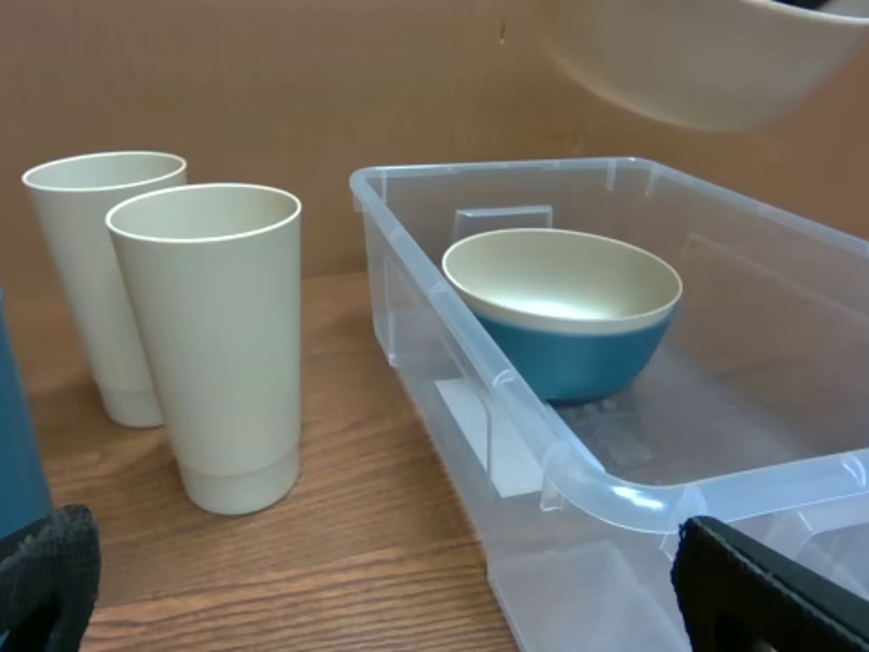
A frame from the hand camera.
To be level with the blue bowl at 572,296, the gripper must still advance 37cm.
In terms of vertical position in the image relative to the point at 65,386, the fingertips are further down.
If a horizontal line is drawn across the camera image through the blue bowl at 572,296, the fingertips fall below it.
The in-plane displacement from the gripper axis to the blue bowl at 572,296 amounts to 15cm right and 12cm down.
